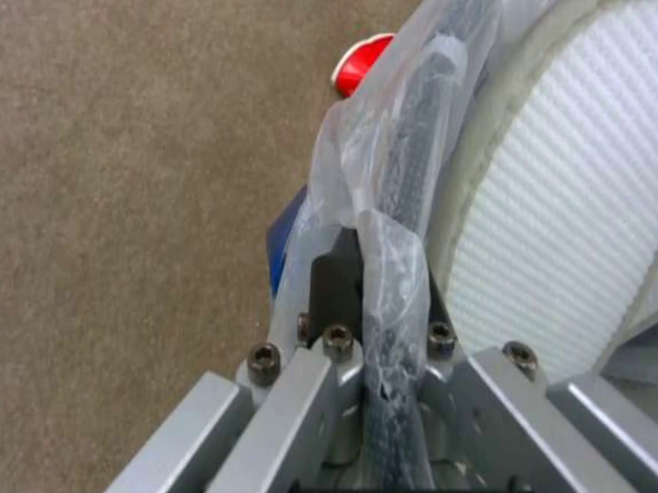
**Question:** Out of the point at (34, 26) and the point at (151, 401), which one is the farther away?
A. the point at (34, 26) B. the point at (151, 401)
**Answer:** A. the point at (34, 26)

**Question:** Figure out the depth difference between the point at (111, 67) and the closer point at (358, 196)
A. 156 mm B. 52 mm C. 270 mm D. 90 mm
**Answer:** C. 270 mm

**Question:** Find the distance between the point at (349, 171) and the camera.
A. 214 mm B. 42 mm C. 73 mm D. 125 mm
**Answer:** D. 125 mm

**Question:** Can you see whether the point at (283, 424) or the point at (217, 332) is farther from the camera?
A. the point at (217, 332) B. the point at (283, 424)
**Answer:** A. the point at (217, 332)

**Question:** How far apart are the point at (349, 171) and the point at (358, 196) in real space, point to point?
**Answer:** 10 mm.

